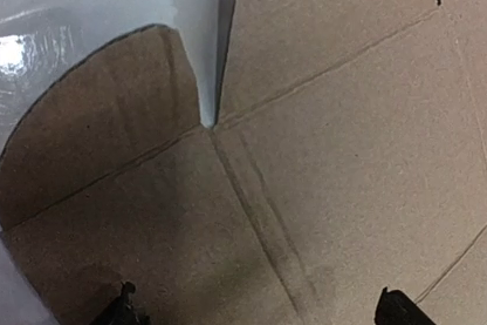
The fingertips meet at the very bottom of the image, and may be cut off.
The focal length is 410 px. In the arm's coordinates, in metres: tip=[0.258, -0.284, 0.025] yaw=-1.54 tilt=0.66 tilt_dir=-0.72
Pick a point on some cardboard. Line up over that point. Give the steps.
Cardboard: at (396, 120)
Going straight down, the gripper lands at: (232, 293)
Error right in the image ≈ 0.060 m
Error up in the image ≈ 0.046 m
Image right, in the arm's axes = (cos(yaw), sin(yaw)) = (cos(-1.54), sin(-1.54)) = (0.031, -1.000)
Image up, in the arm's axes = (-sin(yaw), cos(yaw)) = (1.000, 0.031)
Move = error right × image right + error up × image up = 0.060 × (0.031, -1.000) + 0.046 × (1.000, 0.031) = (0.048, -0.059) m
New position = tip + move = (0.258, -0.284) + (0.048, -0.059) = (0.306, -0.343) m
Distance to move = √(0.048² + (-0.059)²) = 0.076 m
Lined up before moving (within 0.02 m)? 0.076 ≥ 0.02, so no
